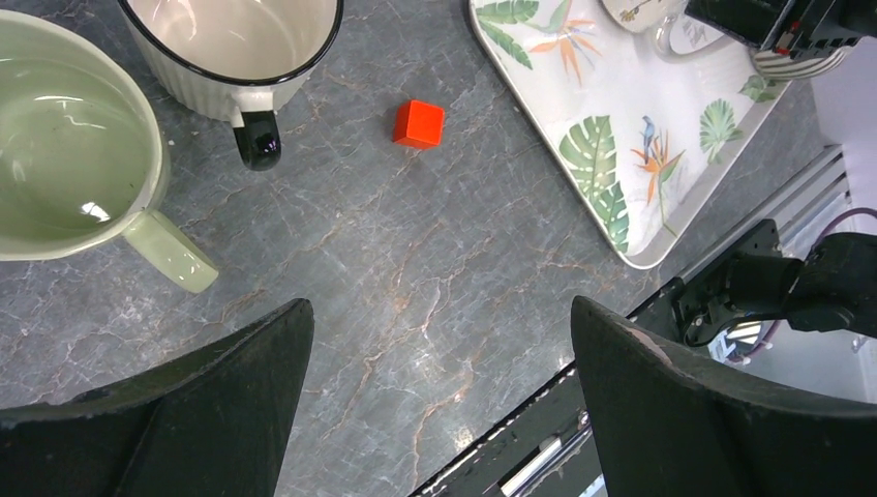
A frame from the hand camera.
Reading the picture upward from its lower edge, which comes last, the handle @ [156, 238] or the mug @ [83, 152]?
the mug
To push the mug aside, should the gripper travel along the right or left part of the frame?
left
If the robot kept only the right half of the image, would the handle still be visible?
no
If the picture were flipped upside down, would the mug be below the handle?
yes
